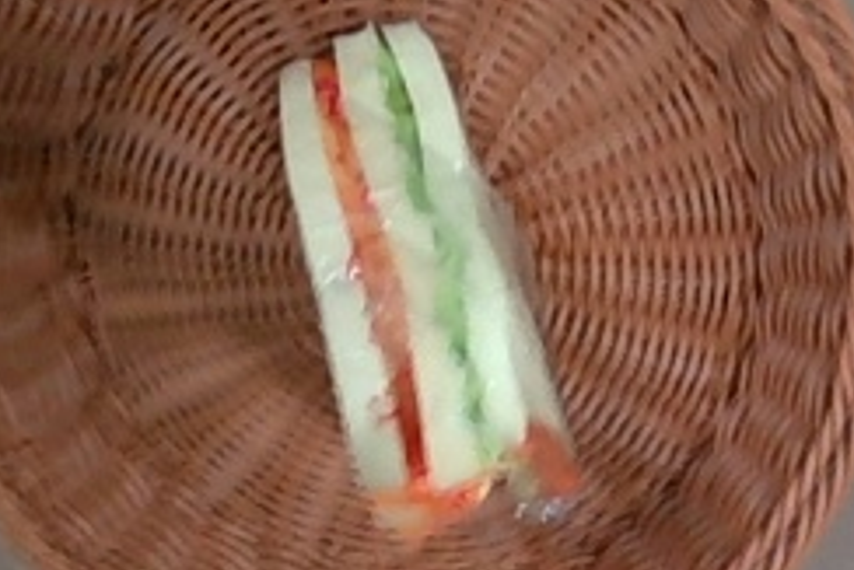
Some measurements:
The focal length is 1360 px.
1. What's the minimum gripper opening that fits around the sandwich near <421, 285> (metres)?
roughly 0.052 metres
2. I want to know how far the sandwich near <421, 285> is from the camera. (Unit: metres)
roughly 0.346 metres
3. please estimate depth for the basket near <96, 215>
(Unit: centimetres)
roughly 43.3 centimetres
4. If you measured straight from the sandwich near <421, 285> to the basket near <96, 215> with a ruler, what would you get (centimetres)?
roughly 14.6 centimetres
